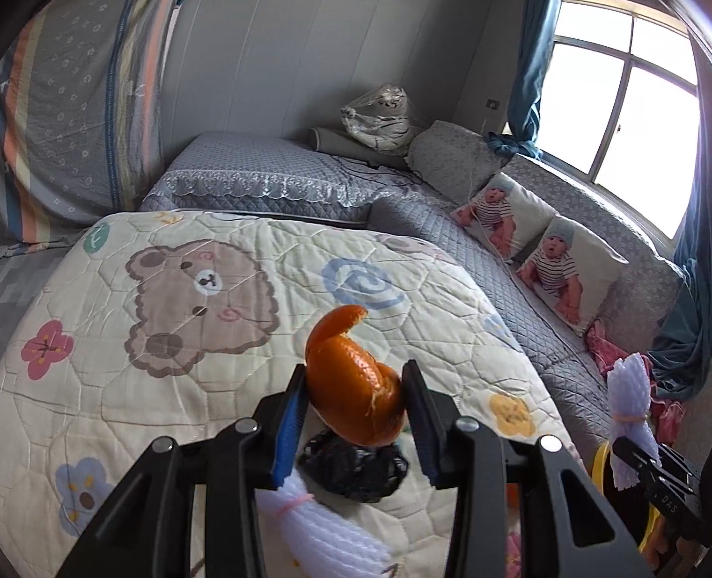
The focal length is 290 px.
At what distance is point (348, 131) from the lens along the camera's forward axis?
1707mm

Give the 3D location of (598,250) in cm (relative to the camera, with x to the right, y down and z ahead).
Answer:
(92.2, -15.7, 79.7)

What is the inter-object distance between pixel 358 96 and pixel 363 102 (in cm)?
28.0

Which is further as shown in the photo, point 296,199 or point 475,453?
point 296,199

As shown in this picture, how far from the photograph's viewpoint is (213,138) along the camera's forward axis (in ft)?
4.689

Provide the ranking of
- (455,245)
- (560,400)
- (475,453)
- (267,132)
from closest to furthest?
(475,453) < (560,400) < (455,245) < (267,132)

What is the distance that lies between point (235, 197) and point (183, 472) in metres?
1.151

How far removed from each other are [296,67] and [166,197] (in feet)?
4.377

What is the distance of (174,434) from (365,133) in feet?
6.447

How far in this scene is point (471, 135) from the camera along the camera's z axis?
161.0cm

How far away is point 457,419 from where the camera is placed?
0.254 feet

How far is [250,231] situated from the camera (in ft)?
1.418

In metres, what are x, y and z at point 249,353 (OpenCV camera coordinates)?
(-0.105, 0.063, 0.265)

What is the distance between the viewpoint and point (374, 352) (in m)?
0.312

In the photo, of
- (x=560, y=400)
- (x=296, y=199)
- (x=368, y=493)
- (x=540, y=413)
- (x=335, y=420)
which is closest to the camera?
(x=335, y=420)

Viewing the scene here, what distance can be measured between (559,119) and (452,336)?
2022mm

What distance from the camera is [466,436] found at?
0.069m

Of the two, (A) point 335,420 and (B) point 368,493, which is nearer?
(A) point 335,420

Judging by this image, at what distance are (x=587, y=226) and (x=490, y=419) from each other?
1.204 m

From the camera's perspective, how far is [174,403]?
198 mm

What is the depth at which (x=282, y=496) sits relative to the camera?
0.146 metres

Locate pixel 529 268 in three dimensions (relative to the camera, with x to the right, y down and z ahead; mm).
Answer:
(692, -87, 998)

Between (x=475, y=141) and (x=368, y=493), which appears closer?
(x=368, y=493)
